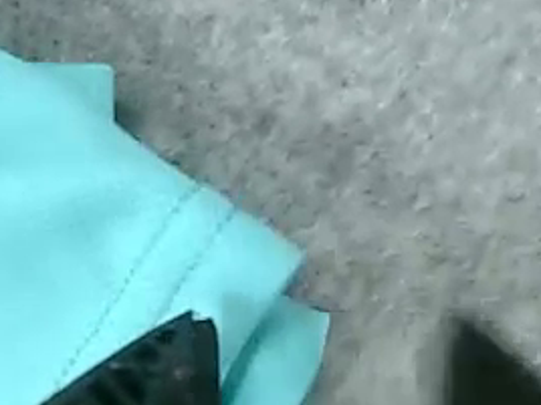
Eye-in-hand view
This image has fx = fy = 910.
Comparing how far the point at <204, 361> and the point at <364, 148> are from the camera, the farther is the point at <364, 148>.
In the comparison between the point at <57, 301> and the point at <483, 351>, the closer to the camera is the point at <483, 351>.
The point at <103, 53> has a depth from the camera of 16.0 centimetres.
From where the picture was taken, the point at <398, 7> is about 16.0 centimetres away.
Looking through the camera, the point at <487, 220> is about 17.3 centimetres away.
Going straight from the point at <398, 7> to the point at <103, 53> covers 5.2 centimetres.
